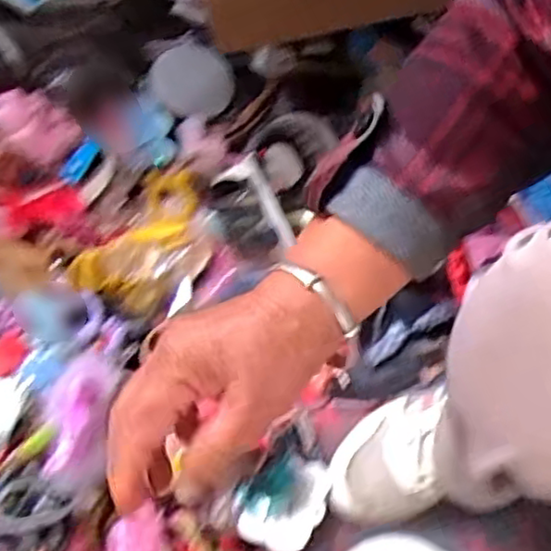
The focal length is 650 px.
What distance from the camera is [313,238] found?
330 millimetres

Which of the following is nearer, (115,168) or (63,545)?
(63,545)

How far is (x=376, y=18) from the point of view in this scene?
0.63 metres

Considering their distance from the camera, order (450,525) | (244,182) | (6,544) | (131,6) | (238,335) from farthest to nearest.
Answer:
1. (131,6)
2. (244,182)
3. (450,525)
4. (6,544)
5. (238,335)

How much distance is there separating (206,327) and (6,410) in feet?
1.10

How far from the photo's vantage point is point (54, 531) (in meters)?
0.57

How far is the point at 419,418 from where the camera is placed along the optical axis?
0.60m

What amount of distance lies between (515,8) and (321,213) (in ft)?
0.47

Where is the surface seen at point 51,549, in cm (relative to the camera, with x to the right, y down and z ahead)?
(-17.8, 21.7, 57.0)

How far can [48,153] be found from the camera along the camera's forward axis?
762mm

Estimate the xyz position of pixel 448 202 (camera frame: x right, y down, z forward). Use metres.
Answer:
(0.086, -0.036, 0.318)

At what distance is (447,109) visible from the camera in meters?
0.32

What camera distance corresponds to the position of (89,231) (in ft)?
2.38

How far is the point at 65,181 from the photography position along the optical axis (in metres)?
0.75

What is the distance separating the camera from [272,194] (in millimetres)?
717

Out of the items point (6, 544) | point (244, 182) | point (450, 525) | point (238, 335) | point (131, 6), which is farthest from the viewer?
point (131, 6)

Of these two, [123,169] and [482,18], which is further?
[123,169]

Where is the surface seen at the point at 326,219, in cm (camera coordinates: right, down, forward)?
(2.6, -2.8, 32.8)

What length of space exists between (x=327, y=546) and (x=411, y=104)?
433mm

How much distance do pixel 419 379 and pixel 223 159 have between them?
0.31 meters

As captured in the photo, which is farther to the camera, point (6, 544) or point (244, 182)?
point (244, 182)

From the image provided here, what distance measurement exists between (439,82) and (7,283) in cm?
52.0

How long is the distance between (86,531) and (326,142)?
0.44 meters
